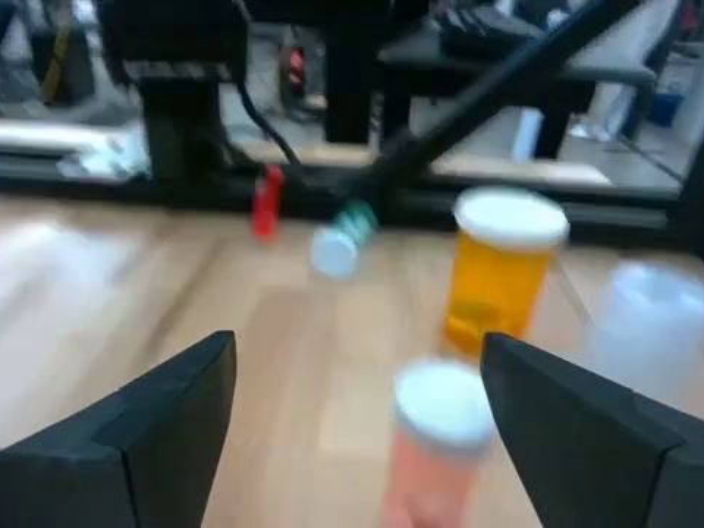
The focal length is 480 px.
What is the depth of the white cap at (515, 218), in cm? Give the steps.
Actual span ~ 4.6 cm
Edges: (453, 212), (569, 225)
Apparent span = sqrt((569 - 453)**2 + (225 - 212)**2) = 117 px
Depth = focal length * actual span / apparent span = 480 * 4.6 / 117 = 18.9 cm
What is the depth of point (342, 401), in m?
0.192
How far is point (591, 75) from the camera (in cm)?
57.4
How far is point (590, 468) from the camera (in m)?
0.070
